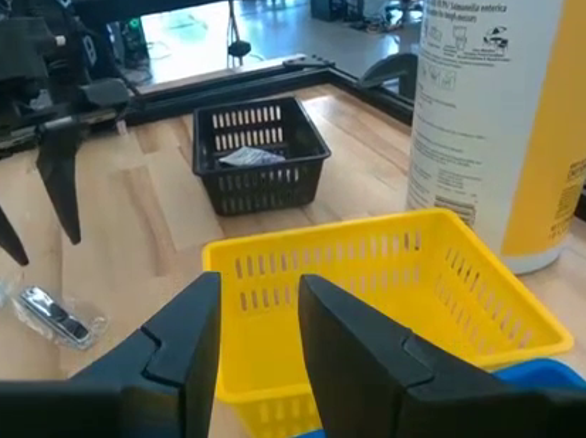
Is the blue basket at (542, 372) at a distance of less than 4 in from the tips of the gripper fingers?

No

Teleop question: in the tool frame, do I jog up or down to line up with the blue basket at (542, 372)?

Down

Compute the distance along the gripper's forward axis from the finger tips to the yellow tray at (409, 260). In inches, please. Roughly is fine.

7 in

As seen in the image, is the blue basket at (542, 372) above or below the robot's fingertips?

Below

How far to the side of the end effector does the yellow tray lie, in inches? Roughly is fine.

Right by 4 in

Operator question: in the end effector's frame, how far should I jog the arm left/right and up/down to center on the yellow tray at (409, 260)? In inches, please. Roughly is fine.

Right by 4 in and down by 3 in

